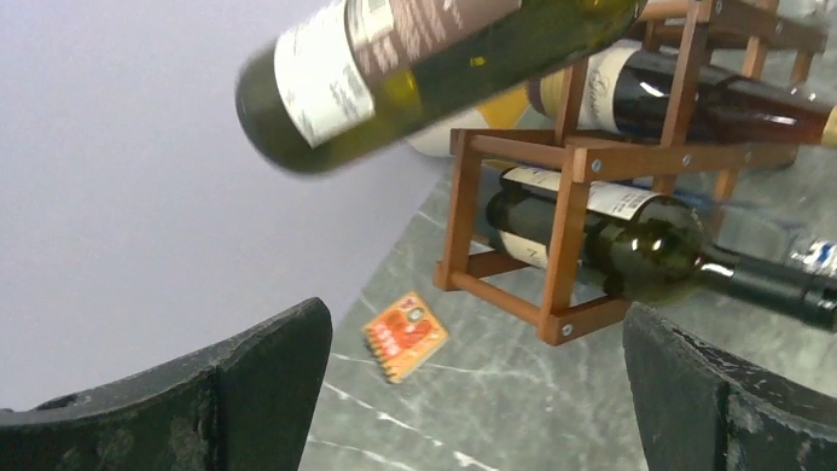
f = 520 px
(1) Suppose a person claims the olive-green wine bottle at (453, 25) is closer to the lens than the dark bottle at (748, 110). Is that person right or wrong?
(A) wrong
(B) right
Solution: B
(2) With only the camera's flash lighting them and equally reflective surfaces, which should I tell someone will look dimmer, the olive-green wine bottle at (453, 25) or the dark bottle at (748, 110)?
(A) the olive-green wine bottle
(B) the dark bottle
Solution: B
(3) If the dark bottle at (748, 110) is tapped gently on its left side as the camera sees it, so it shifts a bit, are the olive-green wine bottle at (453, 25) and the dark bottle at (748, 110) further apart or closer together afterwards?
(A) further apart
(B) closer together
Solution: A
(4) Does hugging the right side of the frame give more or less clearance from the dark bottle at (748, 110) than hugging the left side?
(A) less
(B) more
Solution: A
